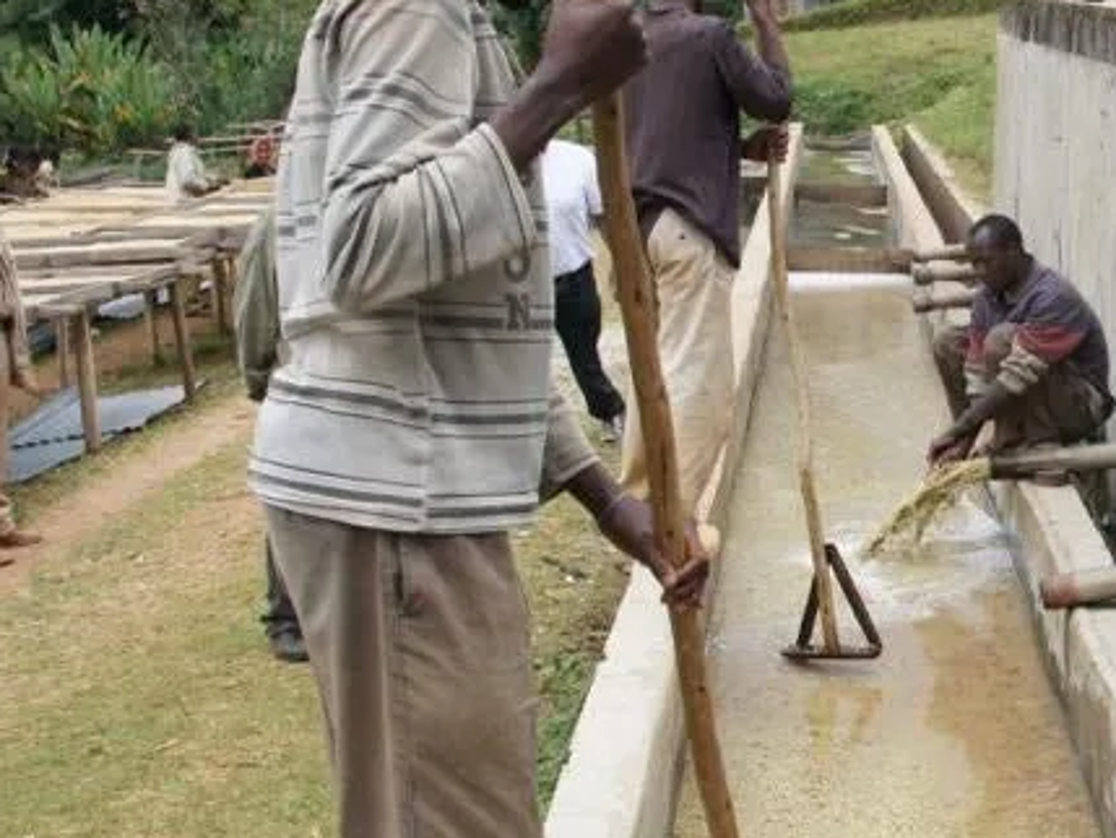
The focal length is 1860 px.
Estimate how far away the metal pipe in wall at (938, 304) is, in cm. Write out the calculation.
Edges: (912, 302), (972, 302)
Physical size ~ 28.2 cm
Size in pixels = 972 - 912 = 60 px
Distance from the camera = focal length * physical size / size in pixels = 1860 * 28.2 / 60 = 874.2 cm
